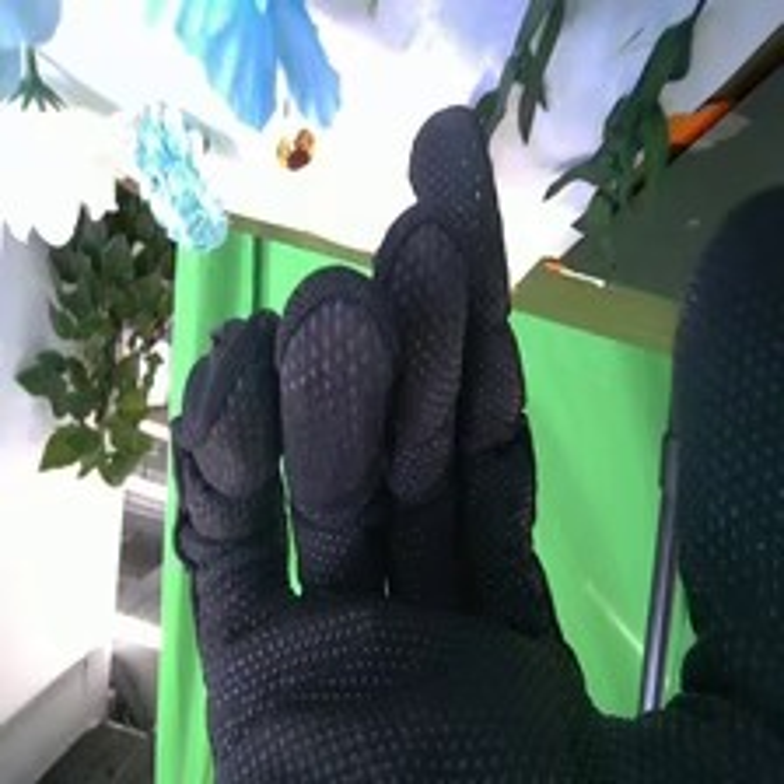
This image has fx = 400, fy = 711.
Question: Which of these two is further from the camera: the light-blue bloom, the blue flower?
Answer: The light-blue bloom.

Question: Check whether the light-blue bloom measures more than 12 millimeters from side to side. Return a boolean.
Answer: True

